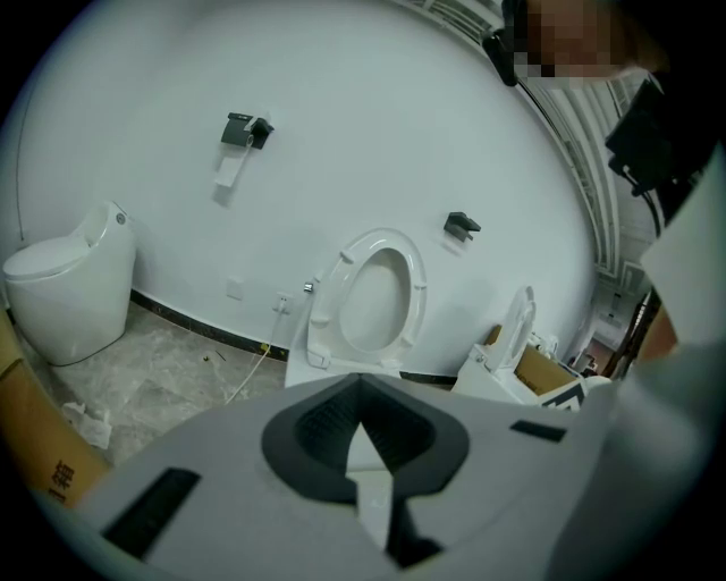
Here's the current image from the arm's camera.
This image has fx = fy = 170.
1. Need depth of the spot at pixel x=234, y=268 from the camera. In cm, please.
70.4 cm, roughly.
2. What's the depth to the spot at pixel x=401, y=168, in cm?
Approximately 71.7 cm.
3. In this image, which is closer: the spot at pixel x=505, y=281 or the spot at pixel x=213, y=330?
The nearer one is the spot at pixel x=213, y=330.
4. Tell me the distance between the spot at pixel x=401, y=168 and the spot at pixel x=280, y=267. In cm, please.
Roughly 74.7 cm.
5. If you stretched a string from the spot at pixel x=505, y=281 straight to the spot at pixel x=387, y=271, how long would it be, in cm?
~114.4 cm
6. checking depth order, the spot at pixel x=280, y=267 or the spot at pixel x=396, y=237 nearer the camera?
It looks like the spot at pixel x=396, y=237 is nearer.
